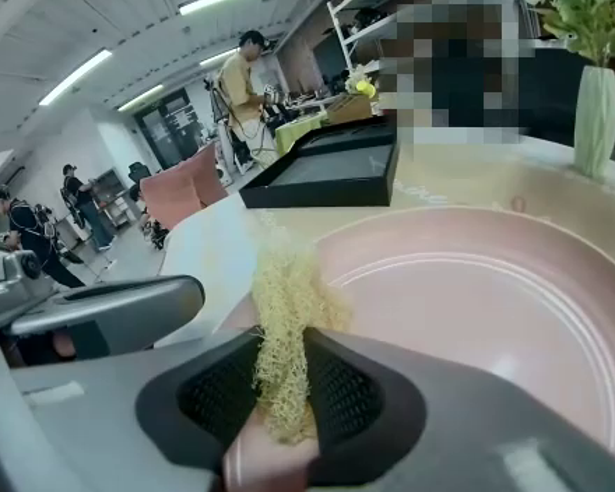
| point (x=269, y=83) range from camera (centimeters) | 430 |
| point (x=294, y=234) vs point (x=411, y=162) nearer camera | point (x=294, y=234) |
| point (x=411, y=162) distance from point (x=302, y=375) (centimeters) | 30 |
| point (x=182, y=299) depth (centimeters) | 12 |
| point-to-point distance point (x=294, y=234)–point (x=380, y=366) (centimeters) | 18 |
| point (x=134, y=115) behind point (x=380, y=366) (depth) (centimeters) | 360 |
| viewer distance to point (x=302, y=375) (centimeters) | 11 |
